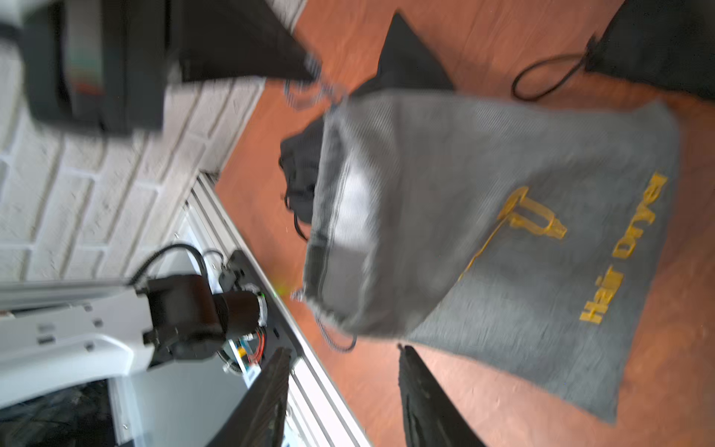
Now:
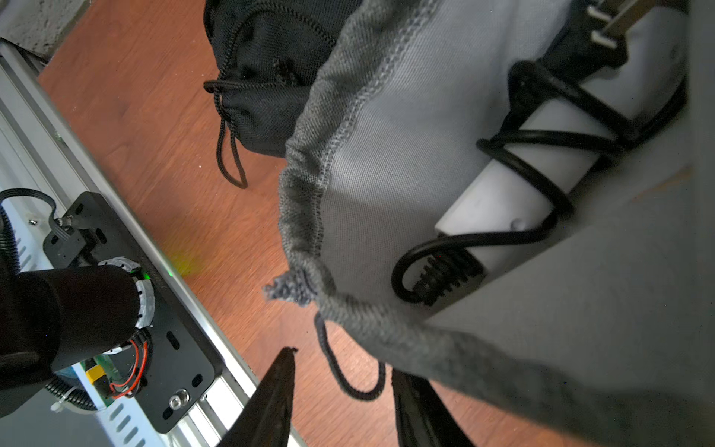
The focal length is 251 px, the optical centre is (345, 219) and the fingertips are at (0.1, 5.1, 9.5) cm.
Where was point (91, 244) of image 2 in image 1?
[238, 278]
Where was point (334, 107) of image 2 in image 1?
[324, 212]
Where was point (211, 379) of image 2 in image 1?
[295, 357]
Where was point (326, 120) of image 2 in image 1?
[322, 218]
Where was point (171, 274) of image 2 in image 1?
[274, 294]
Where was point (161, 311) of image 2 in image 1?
[270, 316]
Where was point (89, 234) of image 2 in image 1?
[237, 272]
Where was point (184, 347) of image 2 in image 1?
[282, 338]
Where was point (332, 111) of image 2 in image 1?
[324, 214]
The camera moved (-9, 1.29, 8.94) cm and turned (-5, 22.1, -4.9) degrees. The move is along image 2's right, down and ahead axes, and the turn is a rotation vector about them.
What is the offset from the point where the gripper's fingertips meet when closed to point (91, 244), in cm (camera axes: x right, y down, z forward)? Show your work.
In image 1: (238, 278)
Lens distortion: small
Without the rotation = (238, 278) rotated by (5, -22.1, 4.9) degrees = (90, 252)
Disparity in y = 252 - 244 = 8 px, too small to triangulate
Depth ~ 21.6 cm
Right of the camera ~ -21.9 cm
Down from the camera ~ 2.0 cm
From the fingertips = (right, down, depth) - fingertips = (-21.9, 2.0, 21.6) - (0.1, 5.1, 9.5) = (-22.0, -3.1, 12.1) cm
Between the fingers? no
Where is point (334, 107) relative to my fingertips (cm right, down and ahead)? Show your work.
In image 1: (324, 212)
Lens distortion: small
Without the rotation = (324, 212) rotated by (5, -22.1, 4.9) degrees = (219, 181)
Disparity in x = 219 - 334 = -115 px
Pixels from centre = 219 - 345 = -126 px
Depth = (focal length * move right - pixels from centre * move ahead) / disparity = (251 * (-9) - (-126) * 8.94) / (-115) = (-2259 - (-1126.44)) / (-115) = -1132.56 / (-115) = 9.8 cm
Right of the camera ~ -0.4 cm
Down from the camera ~ -4.1 cm
From the fingertips = (right, down, depth) - fingertips = (-0.4, -4.1, 9.8) - (0.1, 5.1, 9.5) = (-0.5, -9.2, 0.3) cm
Between the fingers? no
